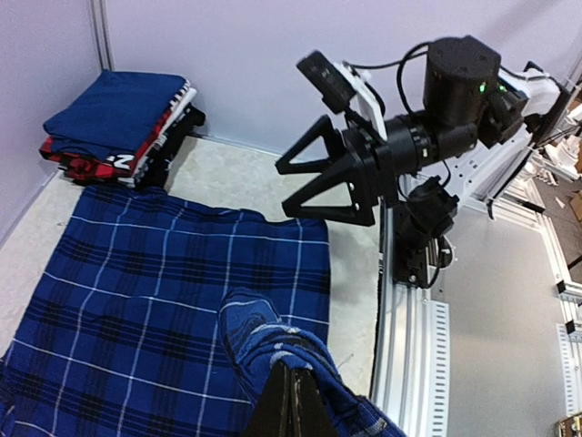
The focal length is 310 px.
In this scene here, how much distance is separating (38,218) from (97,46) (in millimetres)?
425

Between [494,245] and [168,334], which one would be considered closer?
[168,334]

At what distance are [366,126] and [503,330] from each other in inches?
20.22

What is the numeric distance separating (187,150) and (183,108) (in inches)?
3.71

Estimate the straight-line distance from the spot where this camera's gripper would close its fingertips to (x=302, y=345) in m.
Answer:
0.011

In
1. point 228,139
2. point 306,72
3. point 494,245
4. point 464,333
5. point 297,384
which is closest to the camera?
point 297,384

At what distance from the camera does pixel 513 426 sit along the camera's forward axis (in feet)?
1.154

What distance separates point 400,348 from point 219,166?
48.9 centimetres

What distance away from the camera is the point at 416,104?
0.578 metres

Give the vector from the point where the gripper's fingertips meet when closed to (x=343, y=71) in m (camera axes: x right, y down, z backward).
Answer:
(0.044, -0.167, -0.136)

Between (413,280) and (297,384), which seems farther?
(413,280)

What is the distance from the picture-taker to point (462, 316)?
1.591 ft

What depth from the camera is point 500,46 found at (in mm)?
428

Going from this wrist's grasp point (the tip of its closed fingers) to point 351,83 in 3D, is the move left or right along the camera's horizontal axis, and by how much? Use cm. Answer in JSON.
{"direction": "right", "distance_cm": 5.0}

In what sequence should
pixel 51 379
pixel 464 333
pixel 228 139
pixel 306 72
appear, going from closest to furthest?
pixel 306 72 < pixel 51 379 < pixel 464 333 < pixel 228 139

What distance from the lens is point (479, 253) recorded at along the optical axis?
23.10 inches

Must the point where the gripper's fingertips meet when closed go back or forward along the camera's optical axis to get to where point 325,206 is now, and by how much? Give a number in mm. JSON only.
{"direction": "forward", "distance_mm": 177}

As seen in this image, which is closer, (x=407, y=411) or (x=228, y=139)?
(x=407, y=411)

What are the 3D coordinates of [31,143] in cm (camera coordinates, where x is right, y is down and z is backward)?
(-53.1, -14.6, -47.5)

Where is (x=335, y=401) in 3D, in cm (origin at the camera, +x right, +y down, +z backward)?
(1.5, 5.9, -8.4)

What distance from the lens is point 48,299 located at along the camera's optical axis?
1.224ft

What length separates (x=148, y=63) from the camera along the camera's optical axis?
0.621 meters

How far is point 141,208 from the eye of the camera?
0.512m

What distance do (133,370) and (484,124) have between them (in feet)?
1.736

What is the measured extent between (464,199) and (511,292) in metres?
0.288

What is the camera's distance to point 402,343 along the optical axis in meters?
0.443

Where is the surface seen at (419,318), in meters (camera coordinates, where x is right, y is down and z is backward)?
(0.225, 0.178, -0.476)
